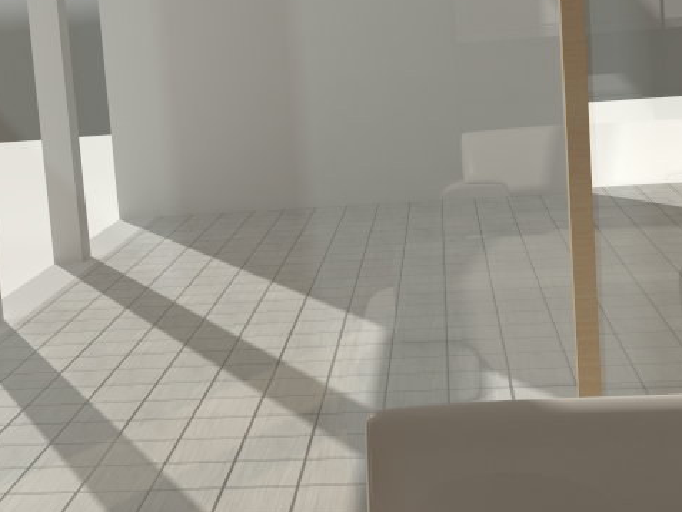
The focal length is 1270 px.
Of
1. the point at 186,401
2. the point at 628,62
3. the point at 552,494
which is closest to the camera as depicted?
the point at 552,494

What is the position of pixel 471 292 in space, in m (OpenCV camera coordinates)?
(0.30, 0.08, 2.95)

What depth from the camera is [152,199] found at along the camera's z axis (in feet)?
9.73

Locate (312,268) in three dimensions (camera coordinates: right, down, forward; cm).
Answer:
(-7, 3, 297)

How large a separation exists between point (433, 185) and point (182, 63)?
64 cm

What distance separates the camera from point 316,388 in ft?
9.92

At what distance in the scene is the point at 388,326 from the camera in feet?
9.79

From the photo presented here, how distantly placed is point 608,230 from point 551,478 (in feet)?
2.98

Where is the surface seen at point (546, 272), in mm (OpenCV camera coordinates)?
(468, 36, 2932)

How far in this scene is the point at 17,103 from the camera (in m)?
2.94

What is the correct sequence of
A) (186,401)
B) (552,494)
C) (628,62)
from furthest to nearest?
(186,401) > (628,62) > (552,494)

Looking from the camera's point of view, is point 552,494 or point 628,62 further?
point 628,62

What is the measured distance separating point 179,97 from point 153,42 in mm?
141

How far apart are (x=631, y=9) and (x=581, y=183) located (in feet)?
1.30

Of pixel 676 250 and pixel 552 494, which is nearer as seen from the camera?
pixel 552 494

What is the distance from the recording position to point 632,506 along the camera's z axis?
209cm

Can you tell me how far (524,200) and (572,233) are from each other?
130 millimetres

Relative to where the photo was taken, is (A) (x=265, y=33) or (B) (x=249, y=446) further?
(B) (x=249, y=446)

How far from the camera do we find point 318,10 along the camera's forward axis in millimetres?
2852

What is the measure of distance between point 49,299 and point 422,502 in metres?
1.27

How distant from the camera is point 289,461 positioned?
307cm

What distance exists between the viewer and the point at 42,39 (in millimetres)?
2910

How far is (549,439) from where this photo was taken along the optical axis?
6.99 ft
